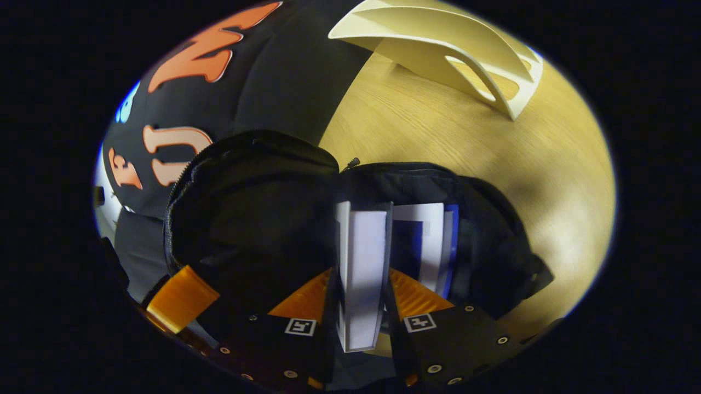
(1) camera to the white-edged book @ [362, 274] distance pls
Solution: ~11.2 centimetres
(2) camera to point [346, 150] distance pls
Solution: ~44.0 centimetres
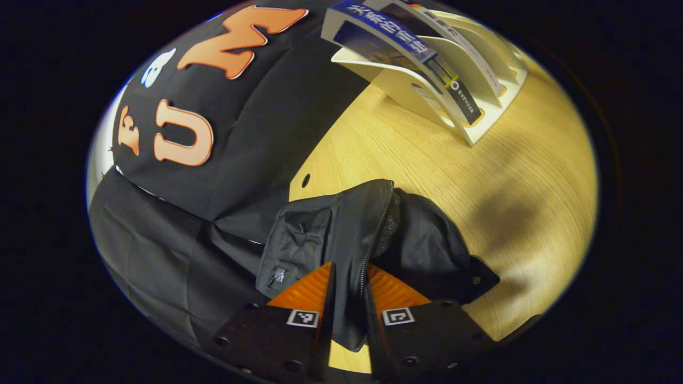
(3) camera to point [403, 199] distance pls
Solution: ~19.6 centimetres
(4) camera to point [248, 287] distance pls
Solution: ~64.3 centimetres
